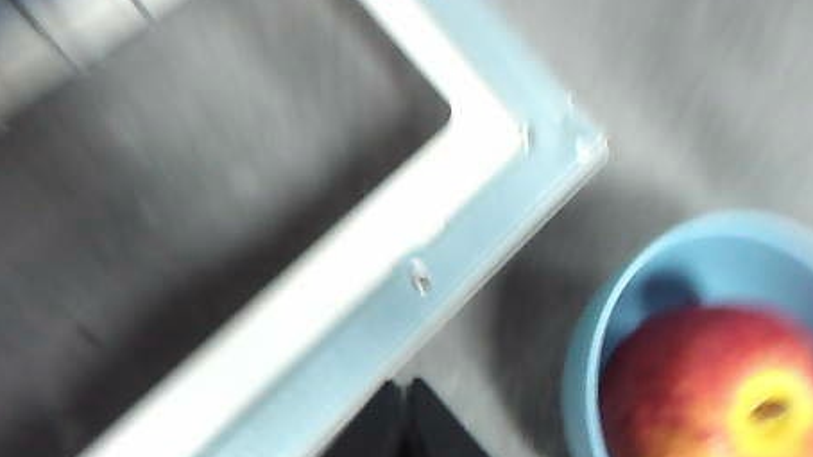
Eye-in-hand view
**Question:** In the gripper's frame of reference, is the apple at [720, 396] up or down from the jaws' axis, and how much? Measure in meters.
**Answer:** 0.074 meters down

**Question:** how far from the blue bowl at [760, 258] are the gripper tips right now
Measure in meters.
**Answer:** 0.207 meters

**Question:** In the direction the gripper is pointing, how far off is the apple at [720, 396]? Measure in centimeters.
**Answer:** 11.2 centimeters

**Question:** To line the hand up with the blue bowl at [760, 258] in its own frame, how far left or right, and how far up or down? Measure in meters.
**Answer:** 0.124 meters right / 0.048 meters down

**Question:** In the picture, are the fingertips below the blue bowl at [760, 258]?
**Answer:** yes

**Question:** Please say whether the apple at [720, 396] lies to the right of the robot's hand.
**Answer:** yes

